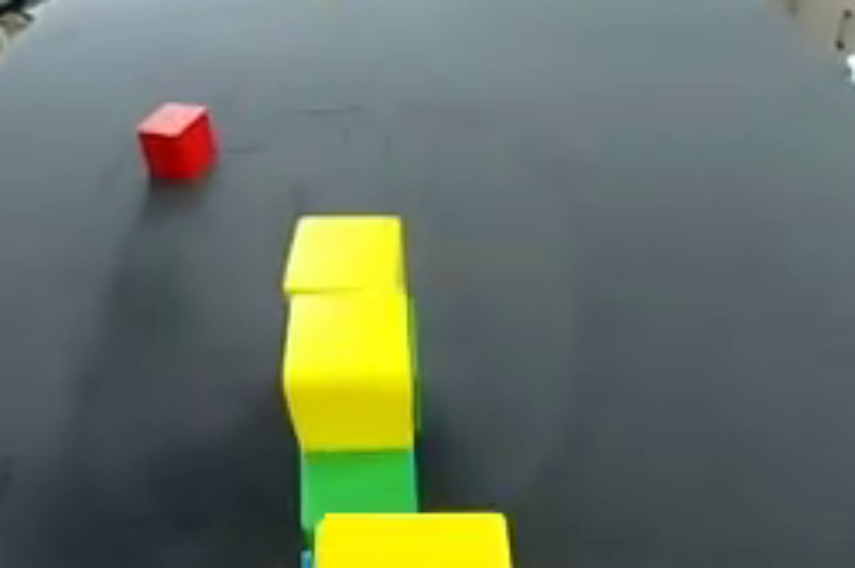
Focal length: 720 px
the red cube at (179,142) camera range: 0.366 meters
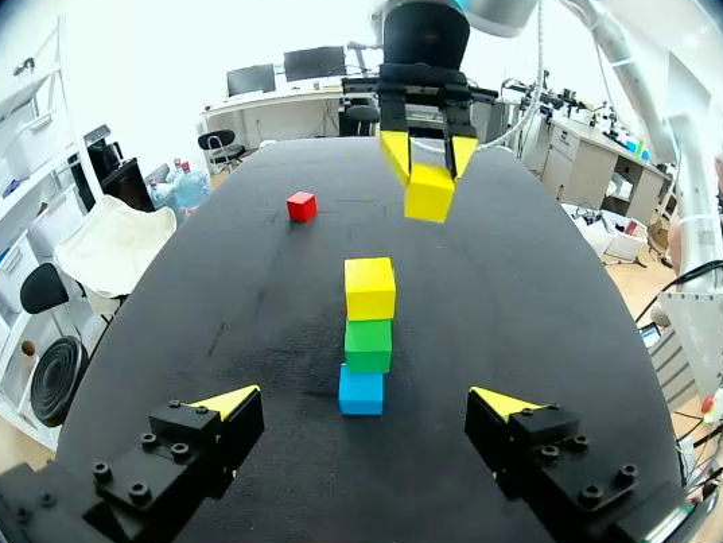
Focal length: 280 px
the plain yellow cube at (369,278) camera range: 0.182 meters
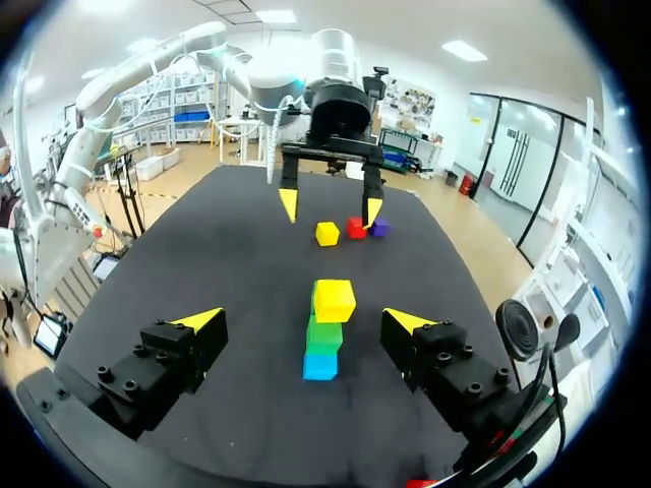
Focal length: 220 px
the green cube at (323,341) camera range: 0.174 meters
